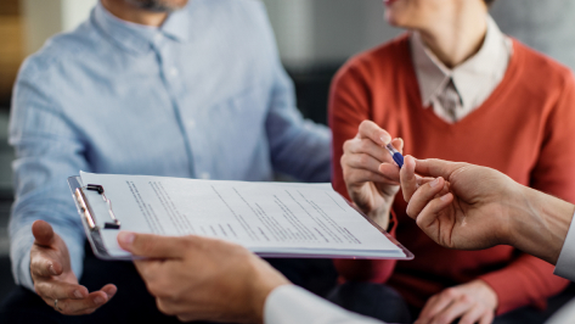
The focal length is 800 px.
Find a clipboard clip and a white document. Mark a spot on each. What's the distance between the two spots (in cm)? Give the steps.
Clipboard clip: pixel (90, 211), depth: about 73.9 cm
White document: pixel (241, 216), depth: about 78.7 cm
Gap in the image plane: about 13.4 cm
Depth gap = 78.7 - 73.9 = 4.8 cm
Distance = sqrt(gap in the image plane^2 + depth gap^2) = sqrt(13.4^2 + 4.8^2) = 14.2 cm
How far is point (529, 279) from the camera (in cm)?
115.3
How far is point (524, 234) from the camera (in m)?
0.894
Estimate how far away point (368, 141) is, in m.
0.959
